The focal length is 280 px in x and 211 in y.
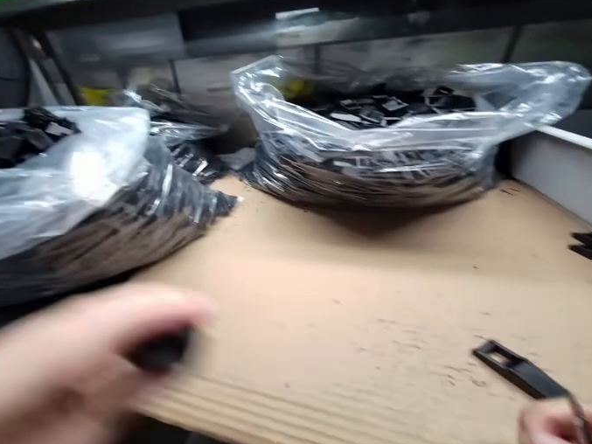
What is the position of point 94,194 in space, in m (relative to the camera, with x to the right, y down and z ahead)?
(-0.126, -0.021, 0.152)

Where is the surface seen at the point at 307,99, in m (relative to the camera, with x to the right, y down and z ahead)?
(0.022, -0.289, 0.472)

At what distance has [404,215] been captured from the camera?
413 millimetres

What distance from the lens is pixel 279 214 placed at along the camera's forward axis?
403 mm

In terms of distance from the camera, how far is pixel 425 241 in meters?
0.363

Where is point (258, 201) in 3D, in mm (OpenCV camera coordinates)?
(-58, -42, 428)

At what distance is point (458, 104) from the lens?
36.8 cm

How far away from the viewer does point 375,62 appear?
430 millimetres

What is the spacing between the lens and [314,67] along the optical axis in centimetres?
43.4

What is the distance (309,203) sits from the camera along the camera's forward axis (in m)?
0.426

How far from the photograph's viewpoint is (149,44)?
0.443 metres

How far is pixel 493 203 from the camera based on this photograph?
0.443 metres
